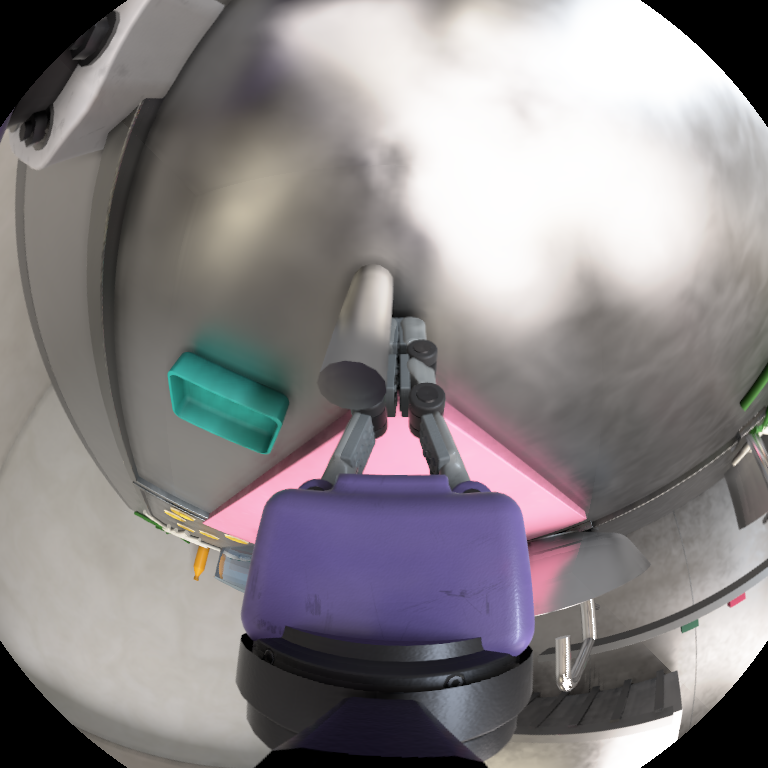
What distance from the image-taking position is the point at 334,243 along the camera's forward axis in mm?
114

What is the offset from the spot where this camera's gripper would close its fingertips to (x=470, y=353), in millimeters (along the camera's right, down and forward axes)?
(43, 0, 25)

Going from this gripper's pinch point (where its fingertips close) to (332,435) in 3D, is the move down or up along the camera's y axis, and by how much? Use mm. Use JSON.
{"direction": "down", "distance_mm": 54}

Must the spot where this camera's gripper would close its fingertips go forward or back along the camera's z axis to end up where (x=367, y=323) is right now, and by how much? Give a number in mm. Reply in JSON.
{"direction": "back", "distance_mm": 44}

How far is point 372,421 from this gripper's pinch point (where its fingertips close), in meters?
0.046

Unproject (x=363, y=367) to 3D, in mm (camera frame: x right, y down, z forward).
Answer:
(-5, -4, 73)

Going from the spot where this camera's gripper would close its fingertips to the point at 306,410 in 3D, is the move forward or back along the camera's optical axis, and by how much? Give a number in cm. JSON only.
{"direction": "forward", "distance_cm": 7.1}

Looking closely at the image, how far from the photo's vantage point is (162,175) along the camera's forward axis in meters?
0.079

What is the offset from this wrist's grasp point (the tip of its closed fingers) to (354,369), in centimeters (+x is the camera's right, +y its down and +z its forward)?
(-1.5, 1.3, -5.6)

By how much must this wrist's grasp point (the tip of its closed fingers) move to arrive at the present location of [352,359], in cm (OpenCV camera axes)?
(-1.5, 1.1, -5.7)

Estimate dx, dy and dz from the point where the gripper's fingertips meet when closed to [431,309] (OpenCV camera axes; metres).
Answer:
(0.017, -0.021, 0.007)

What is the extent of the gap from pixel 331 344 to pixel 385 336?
1.8cm

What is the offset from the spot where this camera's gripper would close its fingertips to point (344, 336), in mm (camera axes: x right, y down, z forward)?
(-19, 3, -49)

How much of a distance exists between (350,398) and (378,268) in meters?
0.067

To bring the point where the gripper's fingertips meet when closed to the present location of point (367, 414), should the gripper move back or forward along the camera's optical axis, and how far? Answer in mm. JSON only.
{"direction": "back", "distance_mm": 36}

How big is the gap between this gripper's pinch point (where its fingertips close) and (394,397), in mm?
35

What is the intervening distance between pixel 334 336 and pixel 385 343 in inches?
0.63

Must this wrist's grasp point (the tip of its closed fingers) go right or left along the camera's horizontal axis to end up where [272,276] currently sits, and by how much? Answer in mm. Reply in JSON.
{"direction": "left", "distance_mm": 64}

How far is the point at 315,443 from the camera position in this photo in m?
0.212

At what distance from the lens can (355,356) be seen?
0.073 meters
